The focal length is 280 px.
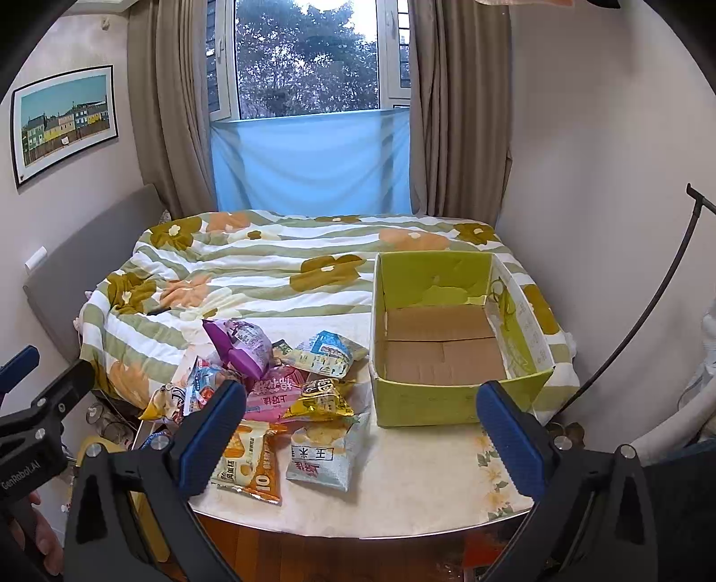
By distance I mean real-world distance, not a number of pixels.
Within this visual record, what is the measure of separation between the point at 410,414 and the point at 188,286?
1.08 metres

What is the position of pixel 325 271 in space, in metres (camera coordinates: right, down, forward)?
(-0.129, -0.124, 1.006)

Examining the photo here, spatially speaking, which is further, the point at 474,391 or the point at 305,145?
the point at 305,145

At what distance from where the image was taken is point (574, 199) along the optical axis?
0.76 metres

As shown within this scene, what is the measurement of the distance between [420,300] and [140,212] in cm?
161.7

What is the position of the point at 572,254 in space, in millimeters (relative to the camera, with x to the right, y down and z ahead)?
(824, -200, 821)

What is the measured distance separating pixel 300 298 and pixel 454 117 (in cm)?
121.6

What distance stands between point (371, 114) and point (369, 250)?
0.90 m

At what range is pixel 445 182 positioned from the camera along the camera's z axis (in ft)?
4.54

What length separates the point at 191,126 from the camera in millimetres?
1073

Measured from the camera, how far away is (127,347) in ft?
2.36

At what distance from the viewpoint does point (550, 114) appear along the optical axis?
75.0cm

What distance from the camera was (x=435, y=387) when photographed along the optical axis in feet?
0.99

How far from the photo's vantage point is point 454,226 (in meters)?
1.32

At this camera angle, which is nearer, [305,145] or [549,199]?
[549,199]

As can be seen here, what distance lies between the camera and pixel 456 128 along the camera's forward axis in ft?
3.89

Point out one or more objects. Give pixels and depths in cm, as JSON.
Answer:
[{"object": "small table", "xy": [425, 488], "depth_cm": 30.6}]

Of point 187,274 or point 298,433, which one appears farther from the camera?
point 187,274
